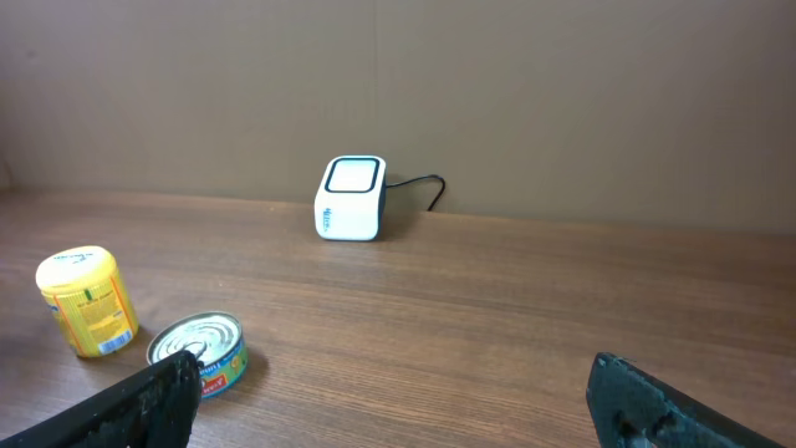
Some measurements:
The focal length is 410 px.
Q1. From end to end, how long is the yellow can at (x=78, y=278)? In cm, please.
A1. 9.8 centimeters

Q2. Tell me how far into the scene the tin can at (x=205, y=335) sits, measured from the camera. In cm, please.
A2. 34.0 centimeters

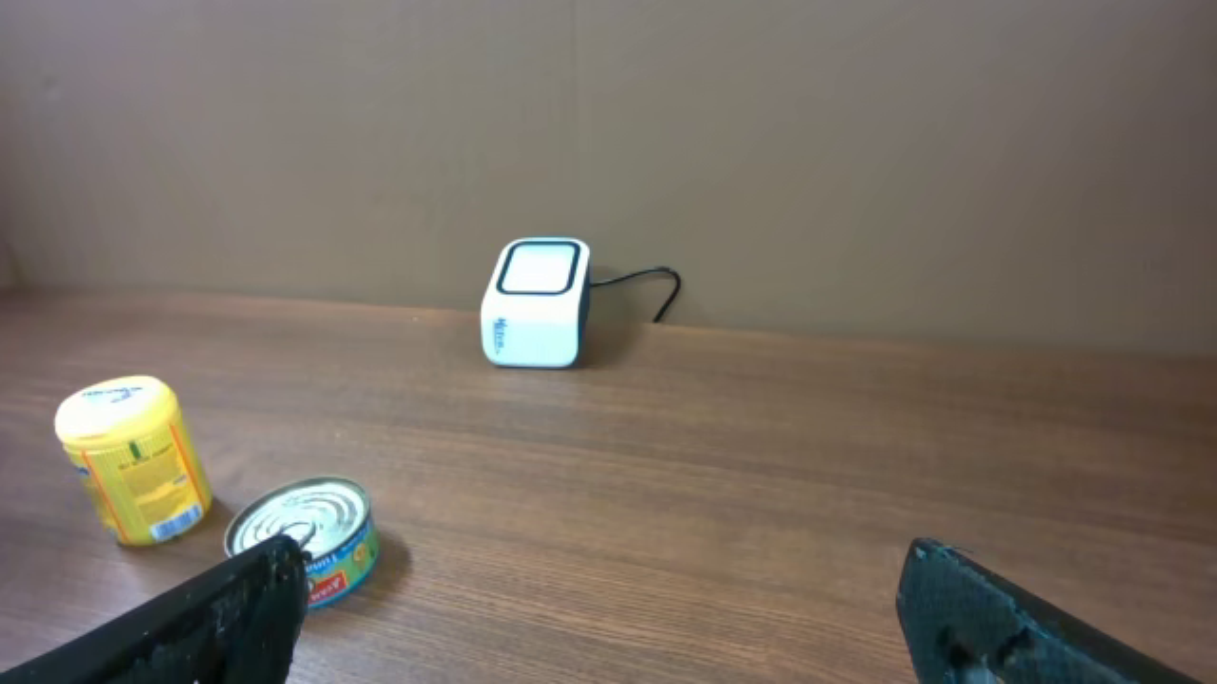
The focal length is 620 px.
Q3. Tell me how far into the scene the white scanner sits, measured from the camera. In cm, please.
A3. 54.7 centimeters

